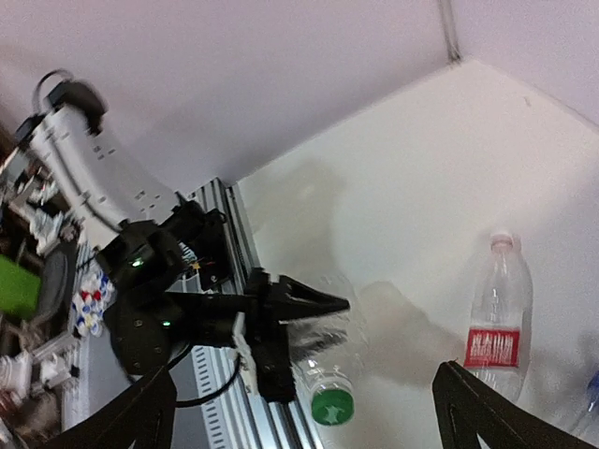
Suppose a leash fixed at the camera lets a toy go as far as the bottle near x=498, y=346 at most. Could the toy get to the green cap near x=331, y=404?
(A) yes
(B) no
Answer: A
After a horizontal flip of the image, would the green cap near x=331, y=404 sit on the right side of the bottle near x=498, y=346?
(A) yes
(B) no
Answer: A
Suppose someone exchanges the positions of the green cap near x=331, y=404 and the bottle near x=498, y=346; where would the green cap near x=331, y=404 sit relative to the bottle near x=498, y=346 in the photo, left or right?
(A) right
(B) left
Answer: A
